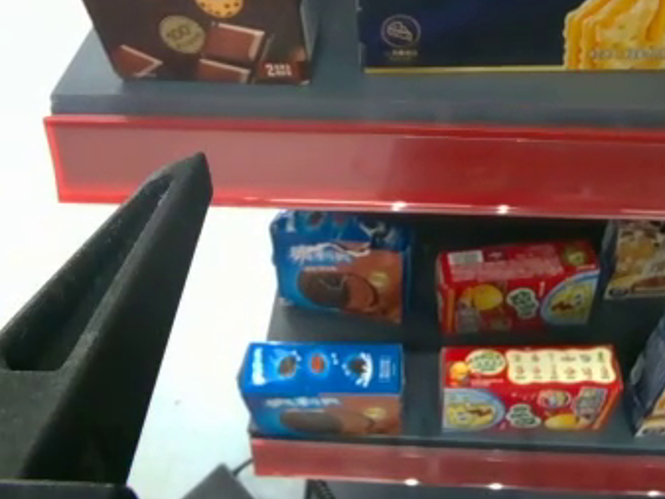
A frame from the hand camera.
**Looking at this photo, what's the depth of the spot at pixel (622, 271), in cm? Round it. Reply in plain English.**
Maybe 60 cm.

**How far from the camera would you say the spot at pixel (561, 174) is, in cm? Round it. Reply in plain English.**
Roughly 27 cm.

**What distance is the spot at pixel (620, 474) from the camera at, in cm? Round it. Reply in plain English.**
The depth is 57 cm.

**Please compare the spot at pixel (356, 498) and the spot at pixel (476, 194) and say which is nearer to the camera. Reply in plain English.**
The closer one is the spot at pixel (476, 194).

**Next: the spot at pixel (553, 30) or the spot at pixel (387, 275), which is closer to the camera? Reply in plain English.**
That would be the spot at pixel (553, 30).

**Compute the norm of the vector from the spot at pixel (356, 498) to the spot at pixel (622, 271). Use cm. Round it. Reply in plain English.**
approx 52 cm

